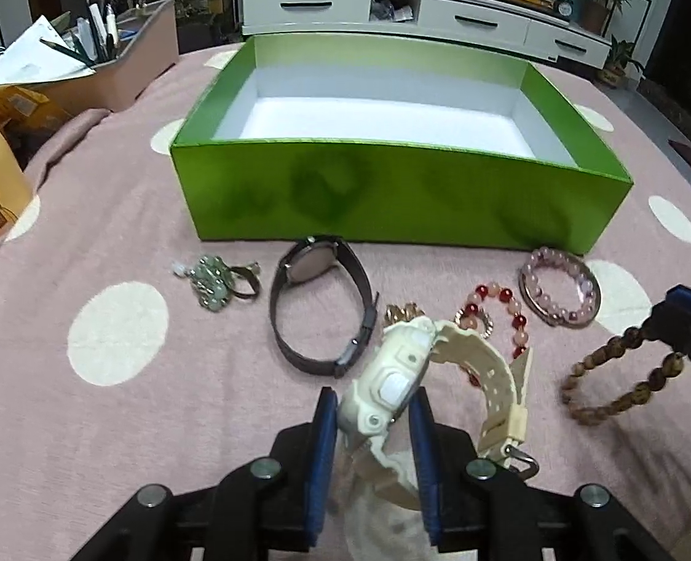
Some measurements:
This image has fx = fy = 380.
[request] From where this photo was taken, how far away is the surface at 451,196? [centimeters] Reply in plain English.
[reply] Estimated at 20.3cm.
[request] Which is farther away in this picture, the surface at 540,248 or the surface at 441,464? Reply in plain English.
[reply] It would be the surface at 540,248.
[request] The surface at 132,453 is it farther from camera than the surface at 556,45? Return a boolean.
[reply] False
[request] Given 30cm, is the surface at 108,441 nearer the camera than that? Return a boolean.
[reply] True
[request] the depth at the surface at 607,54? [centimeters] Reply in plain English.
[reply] The camera is 155.8cm from the surface at 607,54.
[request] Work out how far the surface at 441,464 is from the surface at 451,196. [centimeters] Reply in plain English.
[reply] Roughly 15.8cm.
